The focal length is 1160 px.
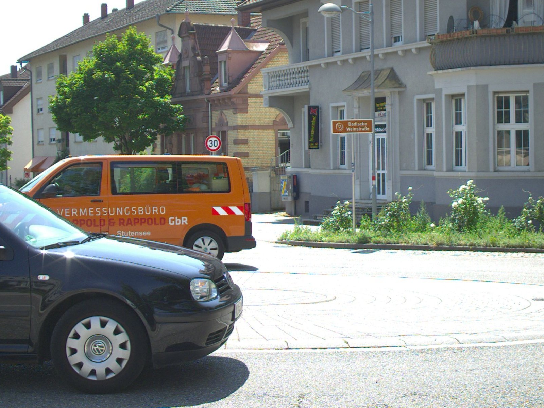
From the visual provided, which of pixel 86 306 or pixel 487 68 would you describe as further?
pixel 487 68

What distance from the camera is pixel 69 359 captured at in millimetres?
7473

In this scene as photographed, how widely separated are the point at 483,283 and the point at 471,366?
346 inches

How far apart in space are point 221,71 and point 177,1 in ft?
80.4

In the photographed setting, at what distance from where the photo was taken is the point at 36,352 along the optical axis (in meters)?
7.47

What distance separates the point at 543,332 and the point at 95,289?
4840mm

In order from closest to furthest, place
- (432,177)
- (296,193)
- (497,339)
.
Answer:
(497,339), (432,177), (296,193)

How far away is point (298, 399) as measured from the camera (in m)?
7.61

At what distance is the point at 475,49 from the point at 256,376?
25853 millimetres

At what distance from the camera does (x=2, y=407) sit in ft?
24.2

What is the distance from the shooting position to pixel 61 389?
7495 millimetres

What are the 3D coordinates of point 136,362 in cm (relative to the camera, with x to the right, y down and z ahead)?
(-87, 101, 750)

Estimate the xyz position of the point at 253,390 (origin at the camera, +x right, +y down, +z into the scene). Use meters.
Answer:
(-0.13, 1.25, 7.86)

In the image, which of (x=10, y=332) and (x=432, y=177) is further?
(x=432, y=177)

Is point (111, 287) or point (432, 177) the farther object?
point (432, 177)

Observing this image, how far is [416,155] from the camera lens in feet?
122

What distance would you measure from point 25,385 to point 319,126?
34.5m

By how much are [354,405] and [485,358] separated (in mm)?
2152

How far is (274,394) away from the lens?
7.71 meters

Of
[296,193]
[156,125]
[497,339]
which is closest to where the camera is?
[497,339]

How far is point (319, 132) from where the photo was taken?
42.0m

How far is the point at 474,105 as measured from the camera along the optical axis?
33471 mm

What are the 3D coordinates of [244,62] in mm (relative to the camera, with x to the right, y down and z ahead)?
(-1246, -6517, 54005)
